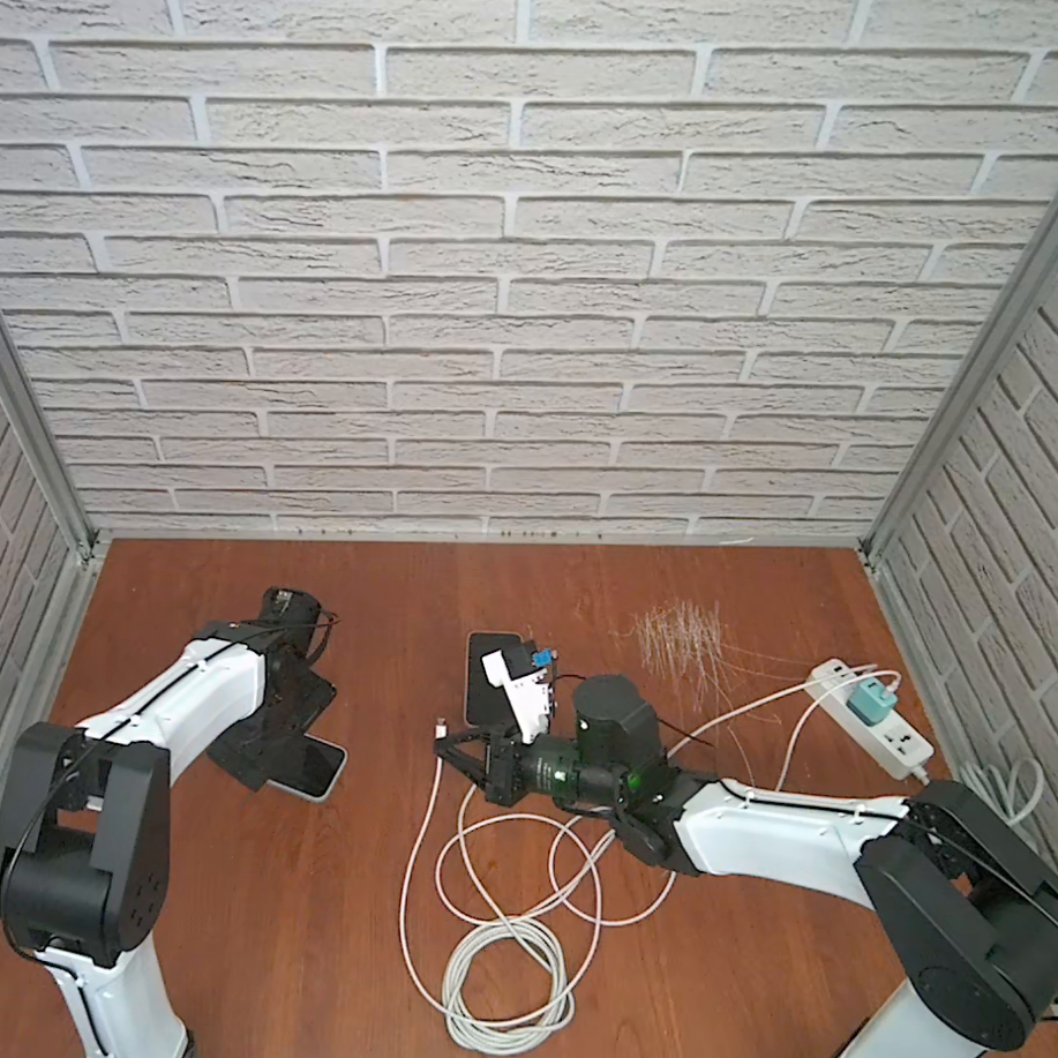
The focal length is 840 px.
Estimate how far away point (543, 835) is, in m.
0.942
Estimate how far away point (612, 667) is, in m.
1.092
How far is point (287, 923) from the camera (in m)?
0.878
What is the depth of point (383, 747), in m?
1.027
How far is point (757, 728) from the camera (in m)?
1.031
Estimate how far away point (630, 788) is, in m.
0.702
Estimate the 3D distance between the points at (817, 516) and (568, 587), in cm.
39.8
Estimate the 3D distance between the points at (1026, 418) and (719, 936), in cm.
69.1
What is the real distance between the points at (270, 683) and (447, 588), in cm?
50.8
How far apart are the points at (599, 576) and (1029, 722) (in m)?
0.539
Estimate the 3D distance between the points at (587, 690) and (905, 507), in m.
0.738
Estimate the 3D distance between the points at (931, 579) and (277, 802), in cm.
92.5
